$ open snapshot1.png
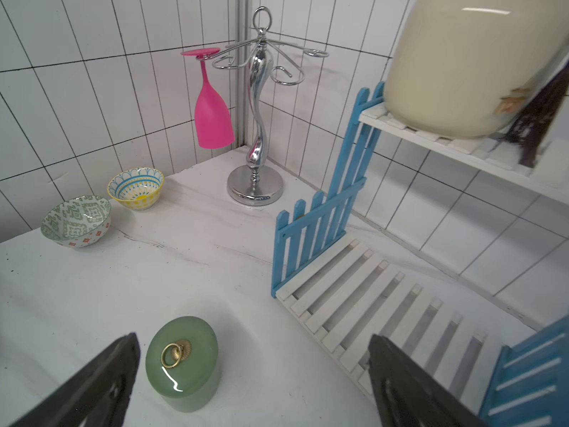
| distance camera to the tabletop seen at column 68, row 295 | 360 mm |
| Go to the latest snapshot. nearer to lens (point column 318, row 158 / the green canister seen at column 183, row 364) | the green canister seen at column 183, row 364 |
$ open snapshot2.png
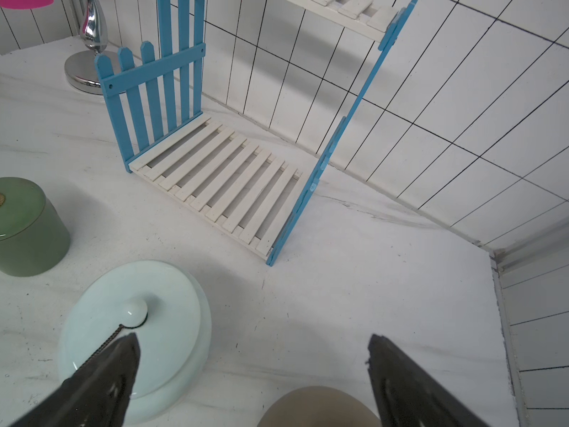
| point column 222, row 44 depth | 549 mm |
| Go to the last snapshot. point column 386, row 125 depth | 515 mm |
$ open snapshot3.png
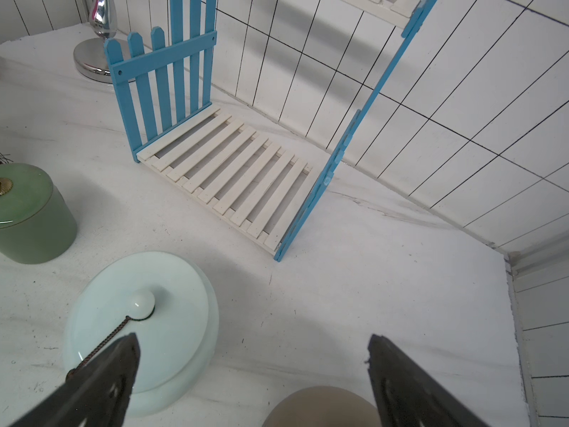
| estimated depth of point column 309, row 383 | 292 mm |
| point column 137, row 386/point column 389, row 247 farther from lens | point column 389, row 247 |
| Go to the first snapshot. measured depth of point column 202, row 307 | 386 mm |
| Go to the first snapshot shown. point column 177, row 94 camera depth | 595 mm |
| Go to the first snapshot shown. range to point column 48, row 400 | 54 mm |
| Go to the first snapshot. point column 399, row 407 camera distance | 87 mm |
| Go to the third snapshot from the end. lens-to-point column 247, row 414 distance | 299 mm |
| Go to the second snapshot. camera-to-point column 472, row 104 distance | 440 mm |
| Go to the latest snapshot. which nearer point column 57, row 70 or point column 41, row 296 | point column 41, row 296 |
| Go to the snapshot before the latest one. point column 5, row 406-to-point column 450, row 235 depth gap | 367 mm |
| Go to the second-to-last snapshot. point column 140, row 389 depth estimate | 155 mm |
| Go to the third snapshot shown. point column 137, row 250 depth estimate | 305 mm |
